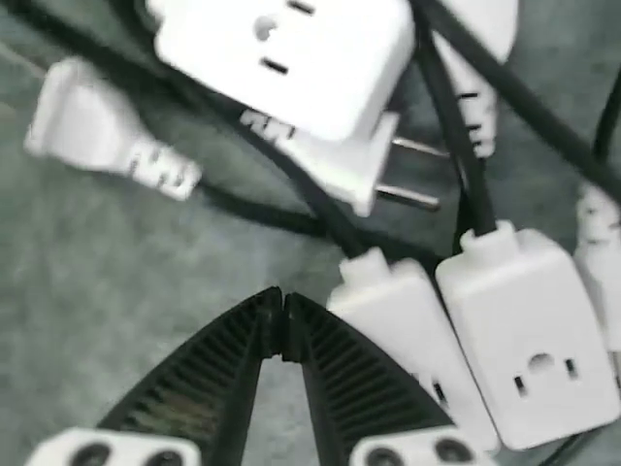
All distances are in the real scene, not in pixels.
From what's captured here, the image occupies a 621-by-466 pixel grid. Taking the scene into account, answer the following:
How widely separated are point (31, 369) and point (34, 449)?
30mm

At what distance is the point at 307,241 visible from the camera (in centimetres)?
12.4

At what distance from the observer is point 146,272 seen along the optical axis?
0.127 metres

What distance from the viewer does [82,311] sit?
0.425 ft

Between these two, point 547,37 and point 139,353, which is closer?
point 547,37

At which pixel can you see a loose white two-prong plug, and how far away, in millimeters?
(340, 165), 106 millimeters

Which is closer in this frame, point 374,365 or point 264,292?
point 374,365

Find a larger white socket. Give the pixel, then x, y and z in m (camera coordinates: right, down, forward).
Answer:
[291, 49], at (-0.006, -0.037, 0.087)

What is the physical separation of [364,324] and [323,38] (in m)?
0.066

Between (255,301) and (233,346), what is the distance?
0.057 ft

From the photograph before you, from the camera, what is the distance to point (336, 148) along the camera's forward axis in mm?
106

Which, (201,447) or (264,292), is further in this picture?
(264,292)

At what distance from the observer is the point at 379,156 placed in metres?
0.104

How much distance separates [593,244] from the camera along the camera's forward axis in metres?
0.106

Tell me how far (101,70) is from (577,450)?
0.178 m

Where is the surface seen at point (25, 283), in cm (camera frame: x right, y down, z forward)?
(-8.6, 1.5, 12.8)

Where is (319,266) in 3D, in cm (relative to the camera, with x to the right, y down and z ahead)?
(0.0, 1.0, 12.6)

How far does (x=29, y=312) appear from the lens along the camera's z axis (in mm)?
130

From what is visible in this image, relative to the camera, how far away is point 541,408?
10.8 cm
